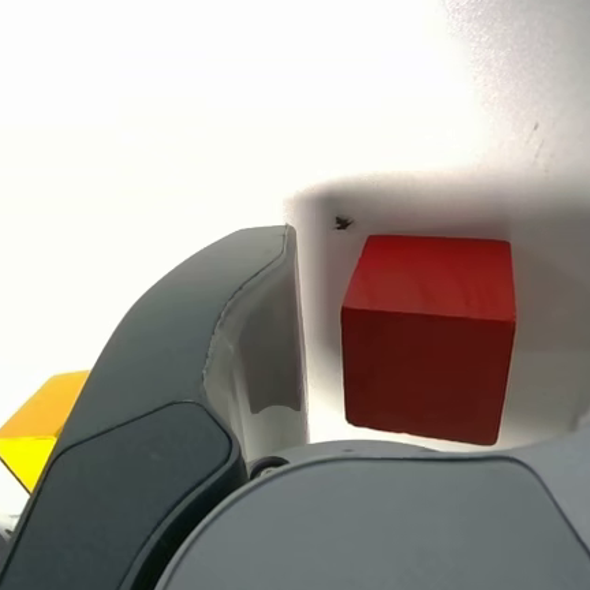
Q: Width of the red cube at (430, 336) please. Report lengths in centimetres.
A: 3.8 centimetres
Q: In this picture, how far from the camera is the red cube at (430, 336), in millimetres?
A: 121 millimetres
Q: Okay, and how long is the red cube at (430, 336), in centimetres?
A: 5.5 centimetres
